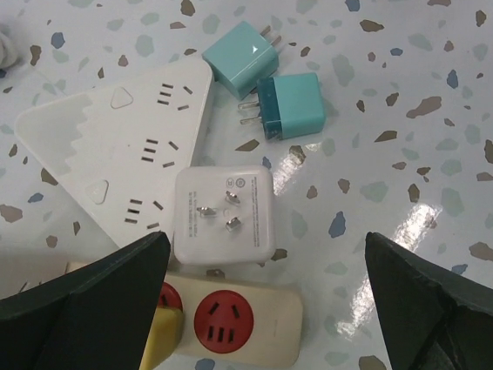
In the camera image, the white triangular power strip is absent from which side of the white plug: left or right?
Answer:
right
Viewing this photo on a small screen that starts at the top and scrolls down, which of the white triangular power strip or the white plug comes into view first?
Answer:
the white triangular power strip
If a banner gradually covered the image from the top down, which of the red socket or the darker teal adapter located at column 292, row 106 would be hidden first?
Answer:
the darker teal adapter
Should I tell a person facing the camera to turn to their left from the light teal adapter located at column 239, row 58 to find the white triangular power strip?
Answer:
no
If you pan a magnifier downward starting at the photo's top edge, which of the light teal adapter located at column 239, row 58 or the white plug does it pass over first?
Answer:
the light teal adapter
